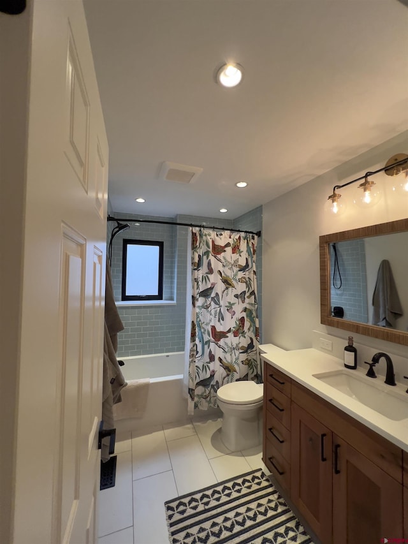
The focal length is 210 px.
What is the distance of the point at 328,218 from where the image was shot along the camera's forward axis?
173 centimetres

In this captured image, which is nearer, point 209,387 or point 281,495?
point 281,495

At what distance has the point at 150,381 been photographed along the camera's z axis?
82.4 inches

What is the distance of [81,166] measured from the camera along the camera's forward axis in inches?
19.4

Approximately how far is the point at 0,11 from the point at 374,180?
1.85 meters

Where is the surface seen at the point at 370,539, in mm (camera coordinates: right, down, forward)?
(727, 1172, 924)

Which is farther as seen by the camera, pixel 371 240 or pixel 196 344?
pixel 196 344

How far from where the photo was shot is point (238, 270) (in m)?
2.30

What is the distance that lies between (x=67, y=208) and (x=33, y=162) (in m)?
0.14

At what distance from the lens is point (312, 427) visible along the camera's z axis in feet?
4.00

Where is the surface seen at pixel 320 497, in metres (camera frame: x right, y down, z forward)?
(0.63, 1.23, 1.15)

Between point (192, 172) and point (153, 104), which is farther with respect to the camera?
point (192, 172)

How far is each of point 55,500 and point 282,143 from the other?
1823 millimetres

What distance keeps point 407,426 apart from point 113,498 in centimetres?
178

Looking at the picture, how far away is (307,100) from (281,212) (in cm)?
123

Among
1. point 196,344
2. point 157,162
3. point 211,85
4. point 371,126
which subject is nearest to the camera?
point 211,85

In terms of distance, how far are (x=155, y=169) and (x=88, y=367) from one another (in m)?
1.63

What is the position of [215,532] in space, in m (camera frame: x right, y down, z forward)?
(0.07, 1.52, 1.24)

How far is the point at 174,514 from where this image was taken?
52.4 inches

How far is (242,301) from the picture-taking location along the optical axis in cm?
230

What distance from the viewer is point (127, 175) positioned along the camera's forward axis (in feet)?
6.26

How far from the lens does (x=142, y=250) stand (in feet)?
10.8

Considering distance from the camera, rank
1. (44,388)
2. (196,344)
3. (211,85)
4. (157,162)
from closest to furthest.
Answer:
1. (44,388)
2. (211,85)
3. (157,162)
4. (196,344)
